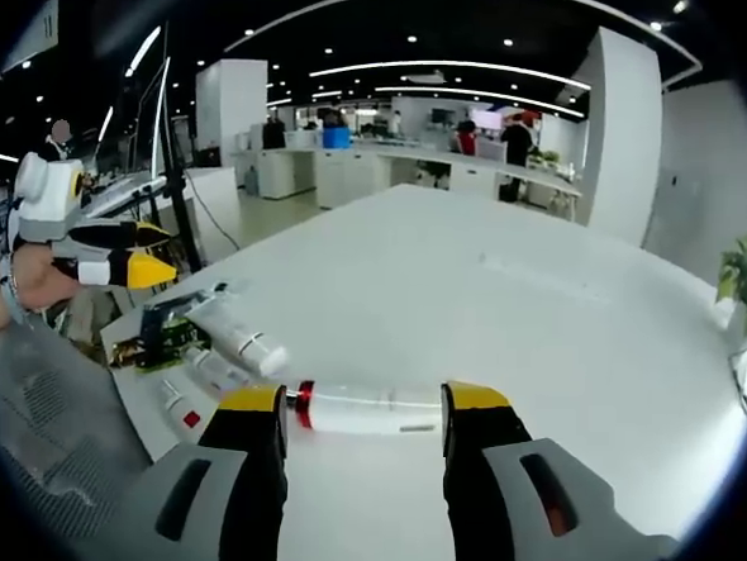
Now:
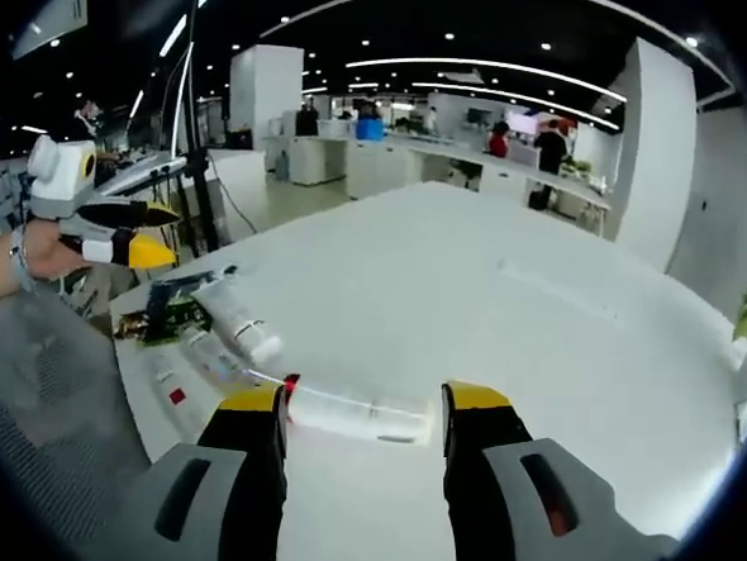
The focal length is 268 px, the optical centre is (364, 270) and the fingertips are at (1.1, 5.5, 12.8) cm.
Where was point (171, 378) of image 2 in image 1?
[181, 401]
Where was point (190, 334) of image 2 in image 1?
[193, 355]
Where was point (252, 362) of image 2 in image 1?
[262, 376]
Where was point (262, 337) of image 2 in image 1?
[266, 350]
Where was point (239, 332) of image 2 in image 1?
[243, 347]
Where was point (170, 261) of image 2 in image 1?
[172, 277]
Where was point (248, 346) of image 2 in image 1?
[255, 360]
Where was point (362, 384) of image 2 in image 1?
[371, 383]
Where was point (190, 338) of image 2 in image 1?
[194, 359]
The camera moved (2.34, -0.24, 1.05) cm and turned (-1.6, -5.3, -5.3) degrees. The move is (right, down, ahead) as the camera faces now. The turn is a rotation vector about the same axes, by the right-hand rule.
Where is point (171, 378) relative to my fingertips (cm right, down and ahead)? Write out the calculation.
In image 1: (181, 401)
Lens distortion: too large to triangulate
Estimated depth ≈ 19.8 cm
Right of the camera ≈ -19.1 cm
Down from the camera ≈ 10.6 cm
Offset = (right, down, depth) - fingertips = (-19.1, 10.6, 19.8) - (1.1, 5.5, 12.8) = (-20.2, 5.1, 7.0) cm
Would closing now pinch that exact spot? no
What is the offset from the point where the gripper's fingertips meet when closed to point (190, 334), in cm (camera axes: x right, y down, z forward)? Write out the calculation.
In image 1: (193, 355)
Lens distortion: significant, but it mostly cancels in the depth
Without the rotation = (193, 355) rotated by (1.6, 5.3, 5.3) degrees = (221, 329)
Shift in x = 221 - 190 = 31 px
Pixels from centre = 221 - 364 = -143 px
Depth = (focal length * move right - pixels from centre * move ahead) / shift = (268 * 2.34 - (-143) * 1.05) / 31 = (627.12 - (-150.15)) / 31 = 777.27 / 31 = 25.1 cm
Right of the camera ≈ -19.7 cm
Down from the camera ≈ 7.3 cm
Offset = (right, down, depth) - fingertips = (-19.7, 7.3, 25.1) - (1.1, 5.5, 12.8) = (-20.8, 1.8, 12.3) cm
Would closing now pinch that exact spot? no
